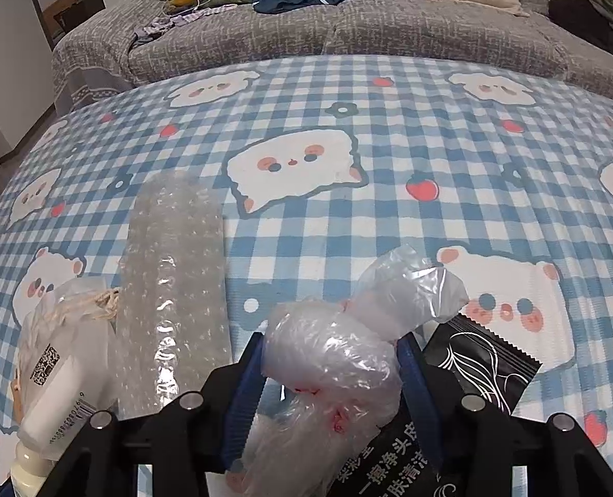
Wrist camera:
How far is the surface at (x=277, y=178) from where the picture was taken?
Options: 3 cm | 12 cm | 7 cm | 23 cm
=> 23 cm
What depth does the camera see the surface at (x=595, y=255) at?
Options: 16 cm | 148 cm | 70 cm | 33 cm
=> 16 cm
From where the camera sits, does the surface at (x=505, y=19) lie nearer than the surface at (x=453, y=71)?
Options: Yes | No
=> No
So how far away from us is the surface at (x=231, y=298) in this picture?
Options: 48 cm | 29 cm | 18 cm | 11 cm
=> 18 cm
